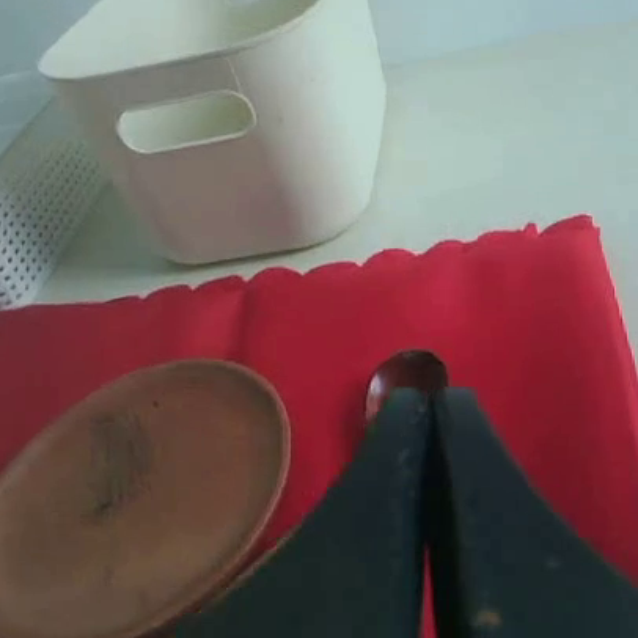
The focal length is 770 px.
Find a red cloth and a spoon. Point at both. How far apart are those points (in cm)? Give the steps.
Red cloth: pixel (516, 307), depth ≈ 40.2 cm
Spoon: pixel (412, 370), depth ≈ 37.3 cm
Offset across the image ≈ 6.0 cm
Depth offset = 40.2 - 37.3 = 2.9 cm
Straight-line distance = √(offset across the image² + depth offset²) = √(6.0² + 2.9²) = 6.7 cm
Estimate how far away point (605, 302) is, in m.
0.386
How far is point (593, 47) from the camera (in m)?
0.642
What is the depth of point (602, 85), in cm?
58.8
